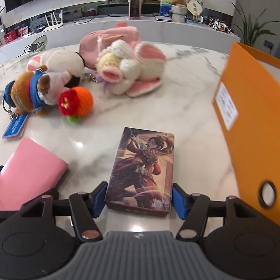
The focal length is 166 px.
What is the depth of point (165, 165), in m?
0.140
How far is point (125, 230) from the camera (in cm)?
14.3
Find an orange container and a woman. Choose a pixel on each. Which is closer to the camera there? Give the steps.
Orange container: at (269, 142), depth: about 11.7 cm
Woman: at (142, 168), depth: about 13.8 cm
Depths: 11.7 < 13.8
Closer: orange container
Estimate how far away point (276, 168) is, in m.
0.106
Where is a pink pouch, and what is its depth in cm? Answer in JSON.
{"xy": [111, 35], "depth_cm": 25.2}
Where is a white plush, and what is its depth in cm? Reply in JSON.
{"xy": [62, 62], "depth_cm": 22.4}
